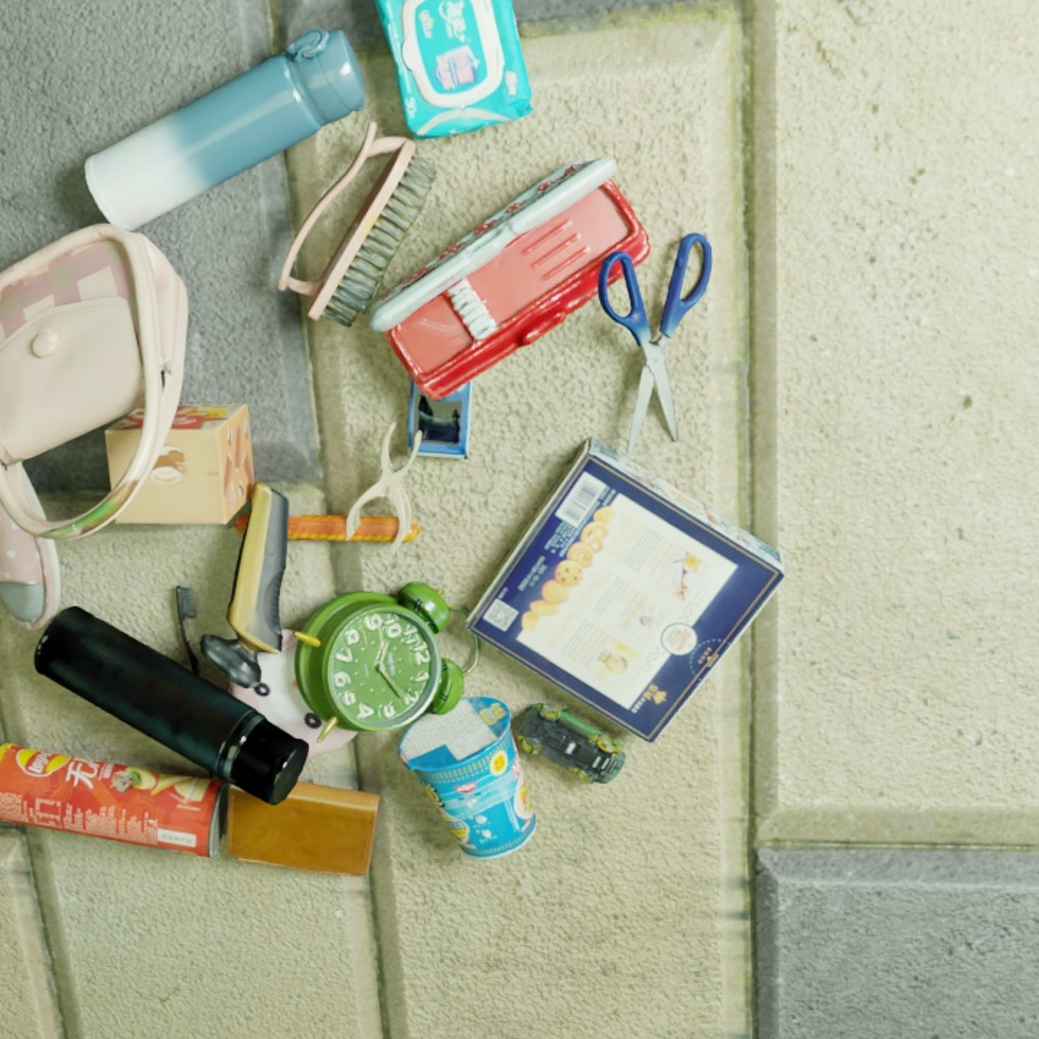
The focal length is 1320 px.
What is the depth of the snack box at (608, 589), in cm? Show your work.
Opposite edges: (529, 524), (728, 651)
Physical span across the view ~ 18.7 cm
Span in the image = sqrt((728 - 529)**2 + (651 - 524)**2) = 236 px
Depth = focal length * physical span / span in the image = 1320 * 18.7 / 236 = 104.6 cm
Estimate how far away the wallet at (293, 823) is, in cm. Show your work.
Opposite edges: (226, 813), (374, 836)
Physical span across the view ~ 13.2 cm
Span in the image = sqrt((374 - 226)**2 + (836 - 813)**2) = 150 px
Depth = focal length * physical span / span in the image = 1320 * 13.2 / 150 = 116.2 cm
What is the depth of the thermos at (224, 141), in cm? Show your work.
Opposite edges: (93, 201), (355, 58)
Physical span across the view ~ 22.2 cm
Span in the image = sqrt((355 - 93)**2 + (201 - 58)**2) = 298 px
Depth = focal length * physical span / span in the image = 1320 * 22.2 / 298 = 98.3 cm
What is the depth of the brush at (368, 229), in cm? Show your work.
Opposite edges: (408, 137), (309, 318)
Physical span across the view ~ 15.4 cm
Span in the image = sqrt((408 - 309)**2 + (318 - 137)**2) = 206 px
Depth = focal length * physical span / span in the image = 1320 * 15.4 / 206 = 98.7 cm
